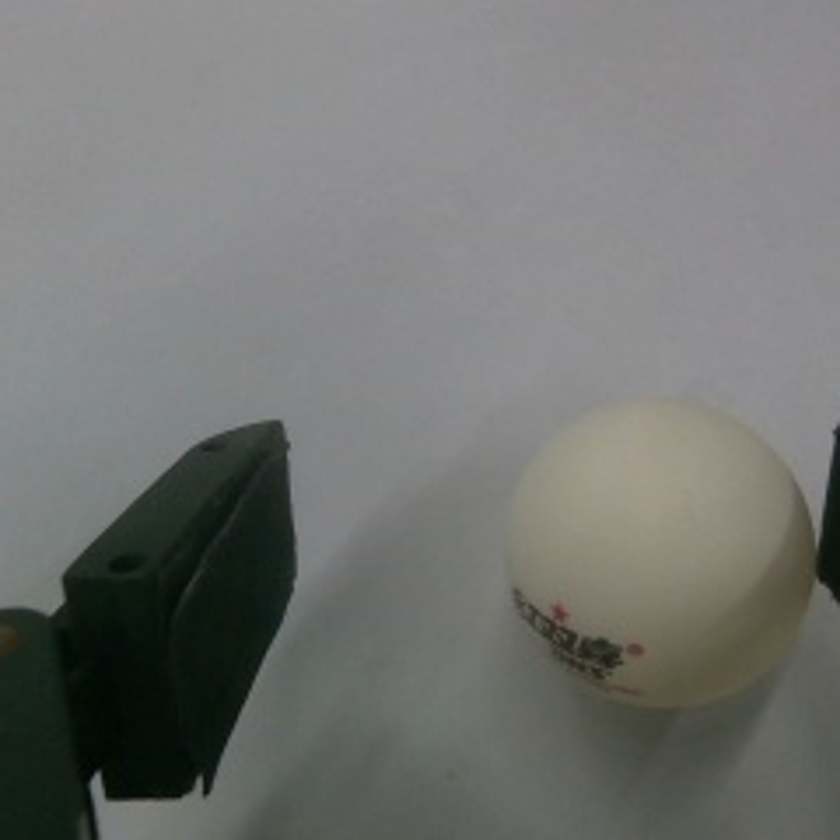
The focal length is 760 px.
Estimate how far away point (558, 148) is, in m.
0.175
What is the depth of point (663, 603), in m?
0.084
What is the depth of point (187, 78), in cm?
18.2
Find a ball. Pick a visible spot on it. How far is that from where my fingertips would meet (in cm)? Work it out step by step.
Where the fingertips would meet: pixel (544, 471), depth ~ 11.4 cm
Ball: pixel (659, 554), depth ~ 8.4 cm
Forward = object depth - fingertip depth = 8.4 - 11.4 = -3.0 cm
Right of the fingertips ~ 1.0 cm
Down from the fingertips ~ 0.7 cm
Distance = sqrt(forward**2 + right**2 + down**2) = sqrt((-3.0)**2 + 1.0**2 + 0.7**2) = 3.2 cm
